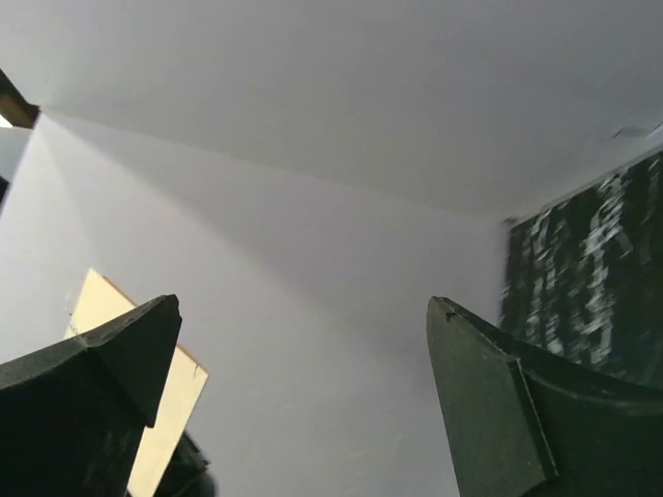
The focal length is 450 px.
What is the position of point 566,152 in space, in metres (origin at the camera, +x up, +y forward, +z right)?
(0.137, 0.646, 0.335)

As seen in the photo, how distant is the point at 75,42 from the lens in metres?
0.643

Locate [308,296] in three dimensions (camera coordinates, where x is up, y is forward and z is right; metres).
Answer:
(-0.090, 0.839, -0.044)

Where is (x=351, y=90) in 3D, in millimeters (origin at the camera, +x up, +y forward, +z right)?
(218, 624, 28)

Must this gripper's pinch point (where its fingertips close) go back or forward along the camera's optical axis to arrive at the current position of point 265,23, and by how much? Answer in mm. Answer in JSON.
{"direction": "forward", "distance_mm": 384}

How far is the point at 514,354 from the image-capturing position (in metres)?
0.091

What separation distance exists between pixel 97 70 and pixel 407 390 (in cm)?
75.4

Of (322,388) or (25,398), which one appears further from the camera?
(322,388)

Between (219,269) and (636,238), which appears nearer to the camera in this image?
(636,238)

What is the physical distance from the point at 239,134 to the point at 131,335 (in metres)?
0.734

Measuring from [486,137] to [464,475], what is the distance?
618mm

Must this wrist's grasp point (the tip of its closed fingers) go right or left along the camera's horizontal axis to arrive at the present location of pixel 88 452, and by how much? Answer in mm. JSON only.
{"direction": "left", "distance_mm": 39}

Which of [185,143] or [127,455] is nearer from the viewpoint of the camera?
[127,455]

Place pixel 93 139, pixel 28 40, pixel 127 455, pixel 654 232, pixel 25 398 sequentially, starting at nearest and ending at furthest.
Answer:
pixel 25 398, pixel 127 455, pixel 654 232, pixel 28 40, pixel 93 139

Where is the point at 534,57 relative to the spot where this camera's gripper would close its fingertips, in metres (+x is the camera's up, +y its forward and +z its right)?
(0.228, 0.344, 0.232)

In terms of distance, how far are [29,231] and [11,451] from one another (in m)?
0.890

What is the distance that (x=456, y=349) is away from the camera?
116mm

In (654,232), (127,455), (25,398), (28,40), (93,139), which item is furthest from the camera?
(93,139)

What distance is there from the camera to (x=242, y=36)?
0.561 meters

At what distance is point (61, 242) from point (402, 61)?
0.668 metres

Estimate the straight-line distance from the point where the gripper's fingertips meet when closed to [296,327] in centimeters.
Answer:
68.8

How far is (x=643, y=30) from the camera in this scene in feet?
1.390

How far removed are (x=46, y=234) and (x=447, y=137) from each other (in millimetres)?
719

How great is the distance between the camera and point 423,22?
485 mm

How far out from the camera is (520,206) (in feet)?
2.750

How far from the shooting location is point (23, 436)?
6.9 cm

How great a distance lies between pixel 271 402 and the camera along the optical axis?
0.788 meters
